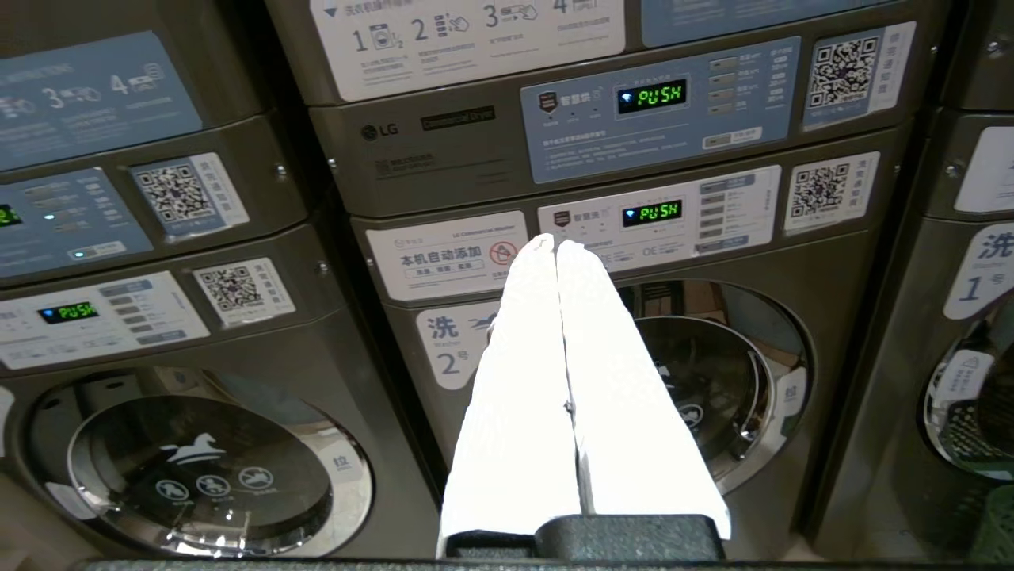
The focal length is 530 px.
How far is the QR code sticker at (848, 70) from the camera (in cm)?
56.4
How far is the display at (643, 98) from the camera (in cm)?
54.5
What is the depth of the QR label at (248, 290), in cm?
68.5
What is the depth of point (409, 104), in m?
0.530
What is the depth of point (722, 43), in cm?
51.0
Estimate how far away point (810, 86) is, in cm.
54.5
